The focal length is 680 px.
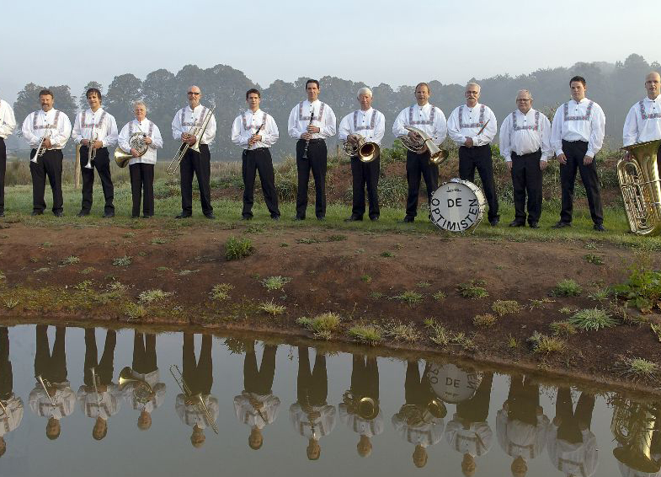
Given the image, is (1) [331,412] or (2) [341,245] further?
(2) [341,245]

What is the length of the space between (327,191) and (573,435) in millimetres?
10200

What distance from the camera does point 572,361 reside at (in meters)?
5.54

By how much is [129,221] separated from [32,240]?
1847 mm

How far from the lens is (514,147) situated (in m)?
9.65

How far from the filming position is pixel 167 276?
7.60m

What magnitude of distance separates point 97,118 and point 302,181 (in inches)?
140

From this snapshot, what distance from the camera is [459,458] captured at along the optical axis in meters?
3.96

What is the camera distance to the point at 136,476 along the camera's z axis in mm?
3593

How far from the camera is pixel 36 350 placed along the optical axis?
5821 mm

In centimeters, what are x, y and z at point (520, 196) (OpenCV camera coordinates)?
(273, -60, 974)

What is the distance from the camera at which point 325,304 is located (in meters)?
6.83

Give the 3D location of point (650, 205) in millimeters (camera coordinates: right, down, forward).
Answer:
(4086, -425, 8645)

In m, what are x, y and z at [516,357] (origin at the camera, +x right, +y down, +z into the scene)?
(1.57, 1.00, 5.70)

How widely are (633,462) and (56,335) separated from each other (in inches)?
192

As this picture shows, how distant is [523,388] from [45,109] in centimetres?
902

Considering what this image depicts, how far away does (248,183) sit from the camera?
10801mm

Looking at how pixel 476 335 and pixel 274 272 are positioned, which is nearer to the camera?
pixel 476 335

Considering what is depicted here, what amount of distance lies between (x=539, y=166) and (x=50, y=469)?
7.81 meters

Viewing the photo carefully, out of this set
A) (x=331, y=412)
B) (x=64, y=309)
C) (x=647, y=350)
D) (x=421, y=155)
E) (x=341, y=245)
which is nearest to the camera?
(x=331, y=412)

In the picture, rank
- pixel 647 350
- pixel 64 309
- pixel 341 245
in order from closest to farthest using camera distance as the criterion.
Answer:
pixel 647 350
pixel 64 309
pixel 341 245

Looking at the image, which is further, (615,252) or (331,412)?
(615,252)

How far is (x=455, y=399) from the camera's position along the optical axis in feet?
16.0
